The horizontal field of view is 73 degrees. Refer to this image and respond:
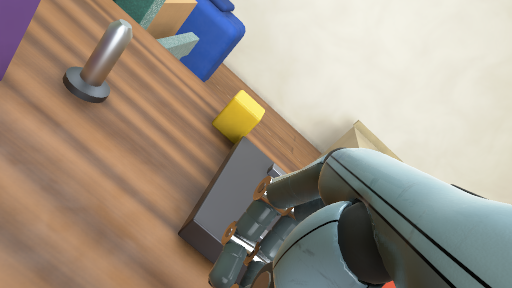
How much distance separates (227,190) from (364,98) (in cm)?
289.9

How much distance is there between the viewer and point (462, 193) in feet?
0.283

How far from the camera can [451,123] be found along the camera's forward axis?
117.53 inches

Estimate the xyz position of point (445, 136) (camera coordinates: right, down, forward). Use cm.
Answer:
(166.8, -6.6, 303.6)

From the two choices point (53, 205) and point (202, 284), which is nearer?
point (53, 205)

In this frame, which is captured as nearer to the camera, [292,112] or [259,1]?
[259,1]

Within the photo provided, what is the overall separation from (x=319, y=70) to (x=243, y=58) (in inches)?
26.95

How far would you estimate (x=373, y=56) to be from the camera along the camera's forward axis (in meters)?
2.897

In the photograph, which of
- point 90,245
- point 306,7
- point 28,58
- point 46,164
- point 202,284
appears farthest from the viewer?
point 306,7

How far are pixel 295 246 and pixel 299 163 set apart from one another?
103.84 inches

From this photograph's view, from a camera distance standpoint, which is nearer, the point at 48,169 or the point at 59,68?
the point at 48,169

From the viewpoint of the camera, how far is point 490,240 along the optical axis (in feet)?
0.206

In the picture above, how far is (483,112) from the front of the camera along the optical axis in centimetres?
290.5

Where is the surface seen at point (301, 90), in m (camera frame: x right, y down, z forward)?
(0.411, -0.483, 3.113)

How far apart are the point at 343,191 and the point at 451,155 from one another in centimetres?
343.1

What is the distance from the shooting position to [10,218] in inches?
8.39

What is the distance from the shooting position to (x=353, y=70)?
296.8 centimetres

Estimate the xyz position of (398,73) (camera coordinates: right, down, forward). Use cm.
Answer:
(120.3, -59.5, 291.1)

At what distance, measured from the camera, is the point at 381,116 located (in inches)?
120.91

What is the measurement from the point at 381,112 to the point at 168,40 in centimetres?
260.8

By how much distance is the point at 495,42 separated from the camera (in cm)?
269.8

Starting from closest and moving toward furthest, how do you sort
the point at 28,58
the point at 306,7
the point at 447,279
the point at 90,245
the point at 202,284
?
the point at 447,279 < the point at 90,245 < the point at 202,284 < the point at 28,58 < the point at 306,7

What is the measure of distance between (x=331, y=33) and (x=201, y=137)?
2.709 metres
